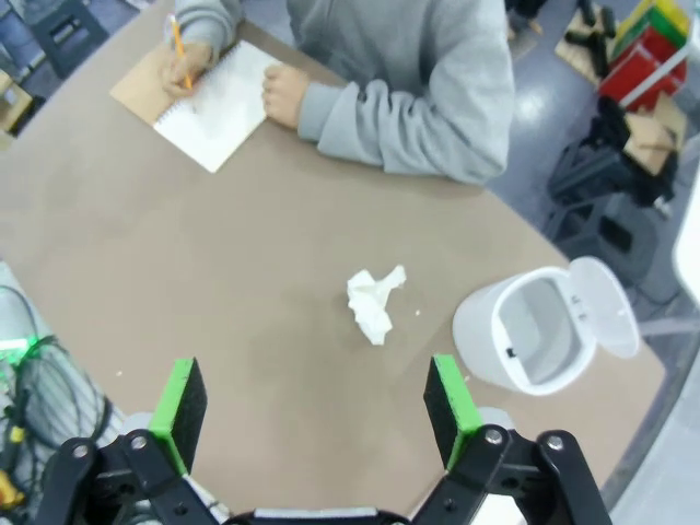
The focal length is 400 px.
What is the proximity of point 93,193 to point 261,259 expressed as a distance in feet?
0.99

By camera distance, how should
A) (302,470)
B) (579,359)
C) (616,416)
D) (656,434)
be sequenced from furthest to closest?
1. (656,434)
2. (616,416)
3. (302,470)
4. (579,359)

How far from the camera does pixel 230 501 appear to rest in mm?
467

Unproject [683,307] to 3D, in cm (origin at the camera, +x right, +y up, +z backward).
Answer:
(170.1, -18.6, -151.3)

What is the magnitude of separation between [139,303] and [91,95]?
39.4cm

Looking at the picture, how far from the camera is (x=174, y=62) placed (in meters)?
0.47

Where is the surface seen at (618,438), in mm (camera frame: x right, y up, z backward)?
(441, -274, -506)

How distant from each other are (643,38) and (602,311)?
1883 millimetres

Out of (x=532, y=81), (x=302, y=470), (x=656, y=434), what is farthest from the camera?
(x=532, y=81)

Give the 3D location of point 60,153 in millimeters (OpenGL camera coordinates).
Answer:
(-493, 201, -529)

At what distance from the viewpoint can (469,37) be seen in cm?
42.2

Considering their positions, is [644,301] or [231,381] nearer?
[231,381]

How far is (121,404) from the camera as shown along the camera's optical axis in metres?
0.48

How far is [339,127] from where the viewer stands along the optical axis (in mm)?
499

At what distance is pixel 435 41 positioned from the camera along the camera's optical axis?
46.6 centimetres

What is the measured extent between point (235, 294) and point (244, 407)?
150mm

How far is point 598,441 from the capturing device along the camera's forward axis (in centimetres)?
50.5

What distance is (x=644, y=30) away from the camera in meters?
1.31

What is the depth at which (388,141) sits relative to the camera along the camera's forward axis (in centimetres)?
50.4

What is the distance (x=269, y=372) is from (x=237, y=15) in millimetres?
576

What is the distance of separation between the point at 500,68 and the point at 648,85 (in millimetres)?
1545

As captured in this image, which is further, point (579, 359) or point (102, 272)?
point (102, 272)

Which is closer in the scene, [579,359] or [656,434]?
[579,359]
